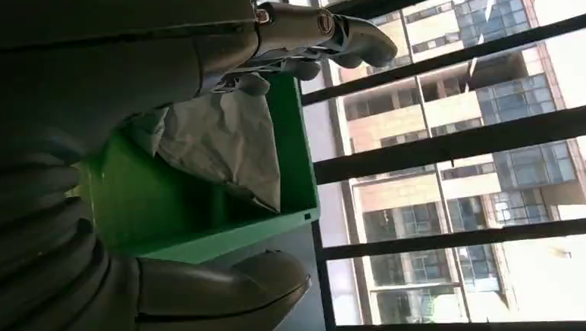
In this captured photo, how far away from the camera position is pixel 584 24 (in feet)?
3.254

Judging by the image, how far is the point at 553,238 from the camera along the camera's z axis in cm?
99.6

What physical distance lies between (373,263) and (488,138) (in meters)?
0.608

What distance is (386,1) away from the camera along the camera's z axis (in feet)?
4.105

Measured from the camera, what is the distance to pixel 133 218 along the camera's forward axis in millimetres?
238

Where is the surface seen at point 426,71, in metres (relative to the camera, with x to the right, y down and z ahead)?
(0.511, -0.361, 1.219)

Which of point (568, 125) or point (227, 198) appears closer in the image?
point (227, 198)

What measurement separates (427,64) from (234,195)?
45.82 inches

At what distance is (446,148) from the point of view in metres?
1.145

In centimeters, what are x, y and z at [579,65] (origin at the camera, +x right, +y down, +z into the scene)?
(91.9, -32.1, 99.3)

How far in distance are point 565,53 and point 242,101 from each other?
1.233 metres

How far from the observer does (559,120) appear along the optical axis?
0.996 m

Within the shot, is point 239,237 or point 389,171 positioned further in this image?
point 389,171

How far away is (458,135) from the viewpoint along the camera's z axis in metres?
1.129

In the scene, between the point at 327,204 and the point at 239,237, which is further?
the point at 327,204

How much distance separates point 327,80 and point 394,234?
69.8cm

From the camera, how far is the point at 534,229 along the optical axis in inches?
39.82
